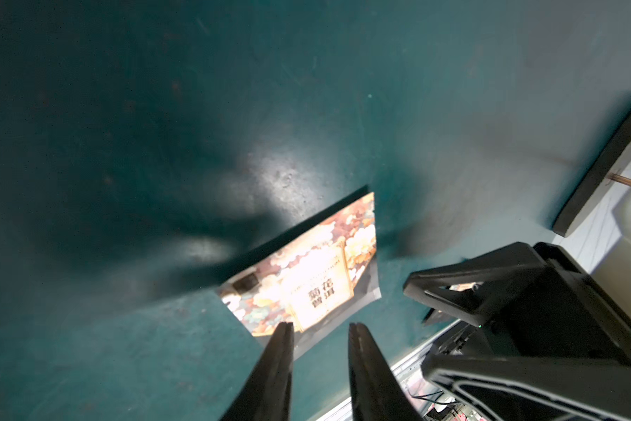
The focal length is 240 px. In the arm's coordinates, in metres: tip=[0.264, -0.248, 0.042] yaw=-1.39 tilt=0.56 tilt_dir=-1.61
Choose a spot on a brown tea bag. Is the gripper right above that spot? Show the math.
Brown tea bag: pixel (310, 277)
Spot straight below the gripper: (290, 280)
Offset right in the image ≈ 0.011 m
Offset up in the image ≈ -0.004 m
Image right, in the arm's axes = (cos(yaw), sin(yaw)) = (cos(-1.39), sin(-1.39)) = (0.180, -0.984)
Image up, in the arm's axes = (-sin(yaw), cos(yaw)) = (0.984, 0.180)
Move = offset right × image right + offset up × image up = 0.011 × (0.180, -0.984) + (-0.004) × (0.984, 0.180) = (-0.002, -0.012) m
New position = tip + move = (0.264, -0.248) + (-0.002, -0.012) = (0.262, -0.260) m
Length of the move = √((-0.002)² + (-0.012)²) = 0.012 m
Lined up (within 0.02 m)? 0.012 < 0.02, so yes
